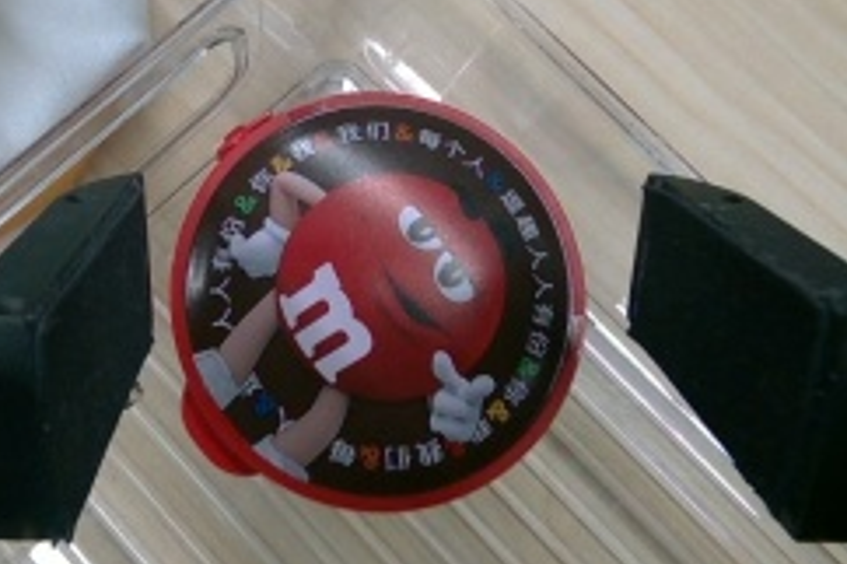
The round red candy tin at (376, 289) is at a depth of 115 millimetres.
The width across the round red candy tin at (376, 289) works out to 52 millimetres.
